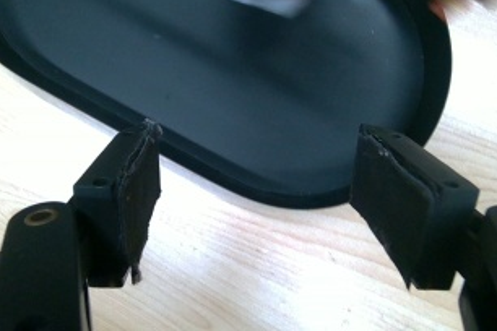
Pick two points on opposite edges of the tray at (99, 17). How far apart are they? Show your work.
Physical span ~ 24.6 cm
Edges: (20, 74), (449, 74)
Span in the image = 449 - 20 = 429 px
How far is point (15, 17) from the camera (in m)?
0.231
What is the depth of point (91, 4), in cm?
22.4
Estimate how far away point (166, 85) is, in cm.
22.2
